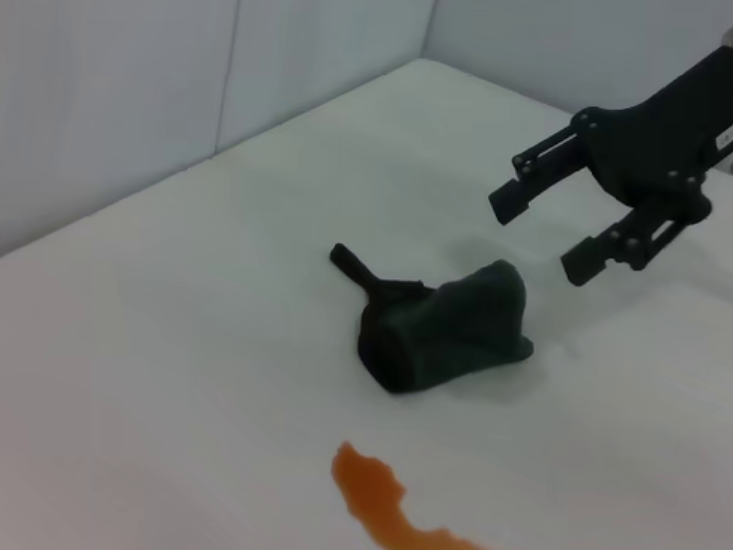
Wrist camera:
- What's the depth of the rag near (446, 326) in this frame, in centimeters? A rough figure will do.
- 53 centimeters or so.
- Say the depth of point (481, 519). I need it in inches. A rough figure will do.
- Approximately 17 inches.
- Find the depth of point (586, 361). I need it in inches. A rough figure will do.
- 23 inches from the camera.
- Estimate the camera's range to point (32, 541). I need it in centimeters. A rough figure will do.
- 38 centimeters.
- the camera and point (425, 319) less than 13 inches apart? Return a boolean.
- false
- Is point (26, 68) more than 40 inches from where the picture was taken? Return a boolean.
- false
